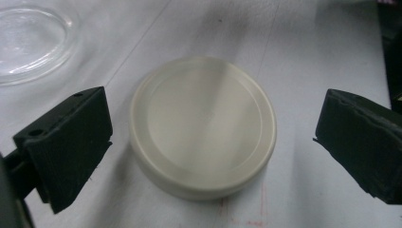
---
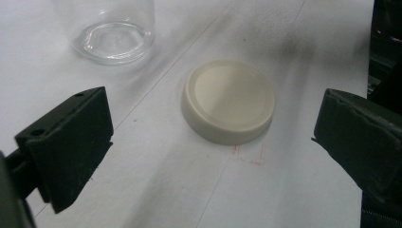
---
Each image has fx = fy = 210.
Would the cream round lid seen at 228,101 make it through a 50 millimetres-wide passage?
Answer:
no
